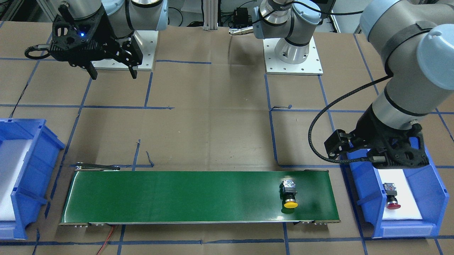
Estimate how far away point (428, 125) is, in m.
0.989
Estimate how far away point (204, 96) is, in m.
0.998
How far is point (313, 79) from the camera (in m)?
1.083
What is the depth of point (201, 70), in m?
1.075
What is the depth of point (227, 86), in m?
1.035
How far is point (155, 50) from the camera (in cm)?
110.1
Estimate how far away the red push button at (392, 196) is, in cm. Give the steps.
Real size ≈ 8.1 cm
Edges: (389, 183), (394, 209)
Size in pixels = √((394 - 389)² + (209 - 183)²) = 26 px
Focal length ≈ 250 px
Distance from the camera = focal length · real size / size in pixels = 250 · 8.1 / 26 = 77.9 cm
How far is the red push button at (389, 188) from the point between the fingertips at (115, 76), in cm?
86.7
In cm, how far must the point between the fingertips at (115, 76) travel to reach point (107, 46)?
9.7
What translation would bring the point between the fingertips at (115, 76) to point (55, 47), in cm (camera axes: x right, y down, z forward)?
-1.7, -0.9, -17.7
